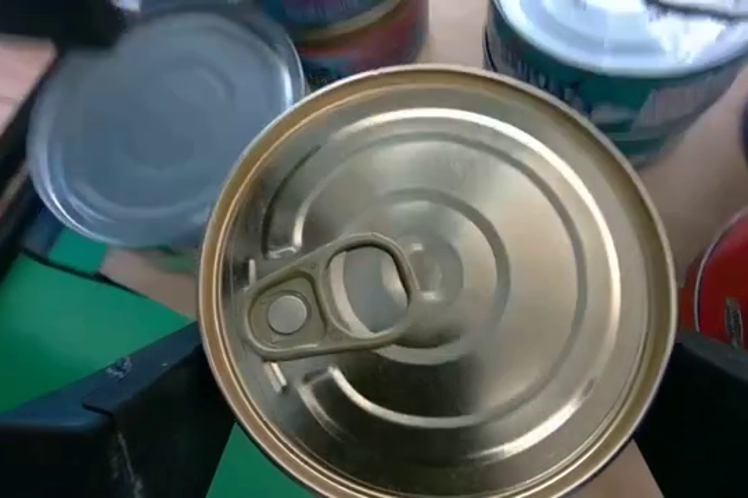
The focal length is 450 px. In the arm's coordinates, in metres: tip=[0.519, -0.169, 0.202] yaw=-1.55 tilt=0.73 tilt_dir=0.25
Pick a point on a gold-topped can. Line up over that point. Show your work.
Gold-topped can: at (435, 277)
Going straight down, the gripper lands at: (436, 326)
Error right in the image ≈ 0.003 m
Error up in the image ≈ 0.004 m
Image right, in the arm's axes = (cos(yaw), sin(yaw)) = (cos(-1.55), sin(-1.55)) = (0.021, -1.000)
Image up, in the arm's axes = (-sin(yaw), cos(yaw)) = (1.000, 0.021)
Move = error right × image right + error up × image up = 0.003 × (0.021, -1.000) + 0.004 × (1.000, 0.021) = (0.004, -0.003) m
Target = tip + move = (0.519, -0.169) + (0.004, -0.003) = (0.523, -0.172) m
Length of the move = √(0.004² + (-0.003)²) = 0.005 m
Lined up already (within 0.02 m)? 0.005 < 0.02, so yes
